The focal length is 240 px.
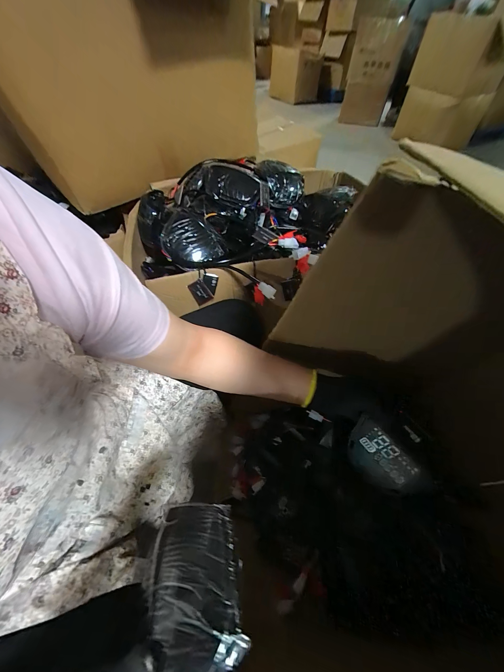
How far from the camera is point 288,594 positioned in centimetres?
45.1

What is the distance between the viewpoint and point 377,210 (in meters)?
0.264

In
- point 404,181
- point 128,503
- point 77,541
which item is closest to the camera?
point 404,181

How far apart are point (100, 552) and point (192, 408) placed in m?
0.231

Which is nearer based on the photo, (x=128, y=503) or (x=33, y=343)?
(x=33, y=343)

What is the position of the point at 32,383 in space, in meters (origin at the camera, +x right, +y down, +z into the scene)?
(-0.158, 0.034, 0.176)

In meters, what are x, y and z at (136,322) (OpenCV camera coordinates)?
(-0.115, -0.014, 0.244)

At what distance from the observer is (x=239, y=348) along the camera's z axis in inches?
15.25

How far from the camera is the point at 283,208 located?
61.3cm

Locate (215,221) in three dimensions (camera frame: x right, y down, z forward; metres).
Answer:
(-0.082, -0.255, 0.546)

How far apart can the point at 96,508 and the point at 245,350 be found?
283 millimetres

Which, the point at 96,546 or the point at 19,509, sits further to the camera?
the point at 96,546

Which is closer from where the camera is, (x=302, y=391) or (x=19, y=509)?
(x=19, y=509)

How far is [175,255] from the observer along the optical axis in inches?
18.50

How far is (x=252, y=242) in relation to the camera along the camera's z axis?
22.15 inches

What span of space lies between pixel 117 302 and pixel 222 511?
0.218 meters

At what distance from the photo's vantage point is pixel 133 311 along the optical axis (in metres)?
0.239

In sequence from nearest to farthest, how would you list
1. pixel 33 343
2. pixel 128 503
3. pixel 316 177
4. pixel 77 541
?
1. pixel 33 343
2. pixel 77 541
3. pixel 128 503
4. pixel 316 177

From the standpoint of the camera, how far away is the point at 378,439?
392 millimetres

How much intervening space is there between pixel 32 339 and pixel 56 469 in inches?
5.05

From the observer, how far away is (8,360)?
15.5 cm

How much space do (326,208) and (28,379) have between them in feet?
2.044

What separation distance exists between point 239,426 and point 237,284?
0.371 m
